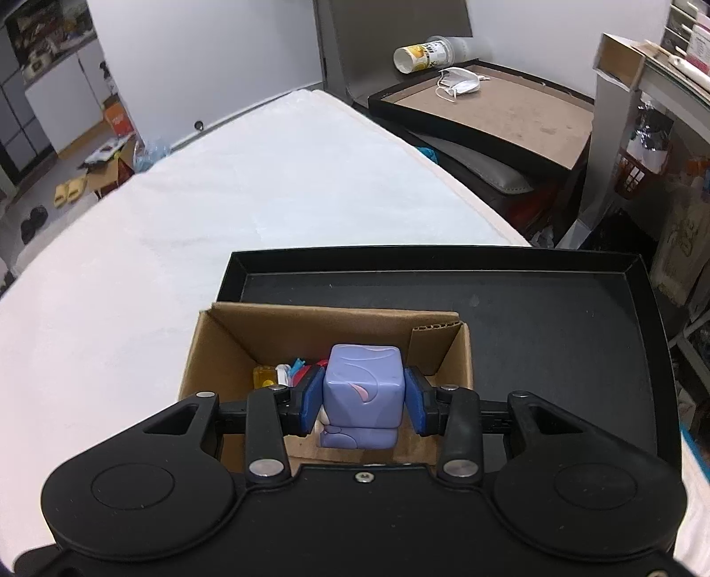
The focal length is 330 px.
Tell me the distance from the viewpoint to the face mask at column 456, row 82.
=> 22.2 in.
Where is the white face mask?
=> The face mask is on the brown-bottomed tray that rests on the chair.
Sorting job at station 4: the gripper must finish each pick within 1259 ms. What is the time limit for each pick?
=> 1259 ms
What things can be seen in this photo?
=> A gripper, a purple object, cardboard boxes, black-rimmed trays, a white-covered table, a face mask, a chair and some slippers are in view.
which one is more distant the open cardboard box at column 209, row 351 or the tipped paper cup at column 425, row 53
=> The tipped paper cup.
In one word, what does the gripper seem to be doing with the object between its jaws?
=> Grasping
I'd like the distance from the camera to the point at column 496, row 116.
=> 19.9 in.
